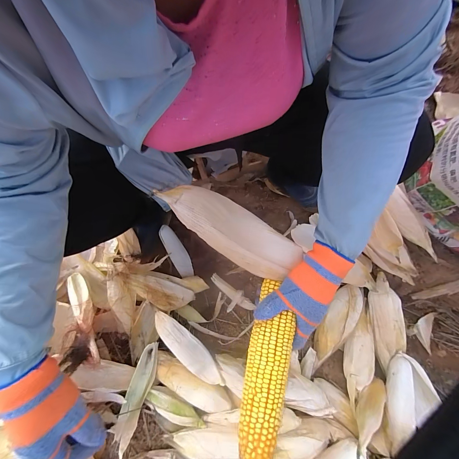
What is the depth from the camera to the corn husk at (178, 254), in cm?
70.4
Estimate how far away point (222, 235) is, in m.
0.294
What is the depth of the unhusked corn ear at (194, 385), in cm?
60.1
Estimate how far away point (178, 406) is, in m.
0.553
